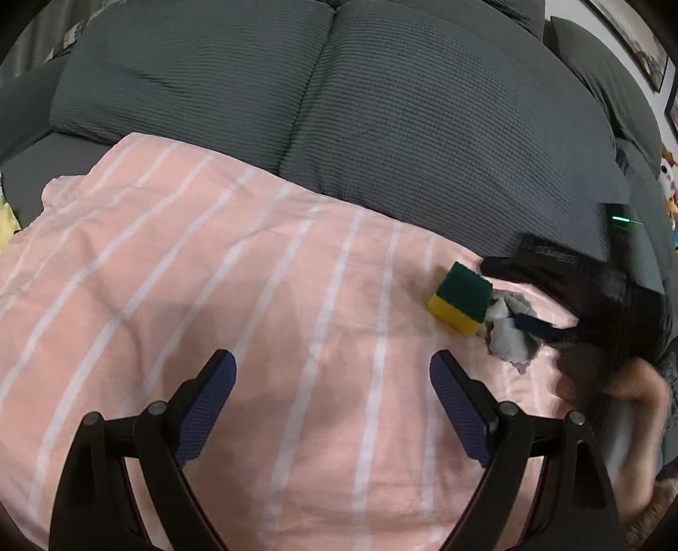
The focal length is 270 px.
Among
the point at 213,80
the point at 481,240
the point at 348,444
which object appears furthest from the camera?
the point at 481,240

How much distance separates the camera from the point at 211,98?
28.4 centimetres

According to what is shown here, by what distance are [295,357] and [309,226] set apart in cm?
17.0

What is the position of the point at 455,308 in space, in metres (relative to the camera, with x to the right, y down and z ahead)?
(0.125, 0.035, 0.265)

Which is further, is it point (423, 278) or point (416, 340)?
point (423, 278)

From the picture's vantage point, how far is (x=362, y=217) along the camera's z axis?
364 mm

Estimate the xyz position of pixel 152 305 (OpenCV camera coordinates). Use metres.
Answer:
(-0.157, 0.025, 0.184)

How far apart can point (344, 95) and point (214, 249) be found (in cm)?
25.6

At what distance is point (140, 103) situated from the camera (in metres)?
0.261

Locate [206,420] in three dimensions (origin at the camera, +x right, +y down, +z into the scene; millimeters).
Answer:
(-48, 52, 77)

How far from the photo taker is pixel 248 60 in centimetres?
26.8

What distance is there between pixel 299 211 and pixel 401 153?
0.515 feet

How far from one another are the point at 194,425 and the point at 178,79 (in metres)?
0.431

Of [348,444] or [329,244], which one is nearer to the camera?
[348,444]

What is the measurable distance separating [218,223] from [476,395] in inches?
11.01

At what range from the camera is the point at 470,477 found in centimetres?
16.1

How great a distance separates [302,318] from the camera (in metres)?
0.229

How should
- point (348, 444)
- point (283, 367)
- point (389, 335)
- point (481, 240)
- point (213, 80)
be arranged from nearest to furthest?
point (348, 444)
point (283, 367)
point (389, 335)
point (213, 80)
point (481, 240)

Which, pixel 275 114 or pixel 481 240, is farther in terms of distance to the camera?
pixel 481 240

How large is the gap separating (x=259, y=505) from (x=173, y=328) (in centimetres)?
14.7

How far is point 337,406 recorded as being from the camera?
184mm

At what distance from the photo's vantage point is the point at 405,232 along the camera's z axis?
36.4cm

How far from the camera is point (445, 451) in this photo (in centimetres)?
17.7
